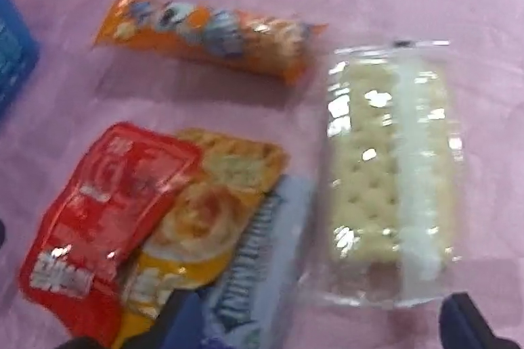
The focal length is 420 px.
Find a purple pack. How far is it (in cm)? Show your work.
Position in the image: (253, 292)
Opposite edges: (215, 284), (290, 303)
Span in the image = sqrt((290 - 215)^2 + (303 - 284)^2) = 77 px
Actual span: about 2.5 cm
Depth = focal length * actual span / span in the image = 420 * 2.5 / 77 = 13.6 cm
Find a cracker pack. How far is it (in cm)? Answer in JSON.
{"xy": [392, 170], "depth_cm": 14.4}
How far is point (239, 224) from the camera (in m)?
0.133
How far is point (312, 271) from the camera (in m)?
0.147
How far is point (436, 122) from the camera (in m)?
0.154
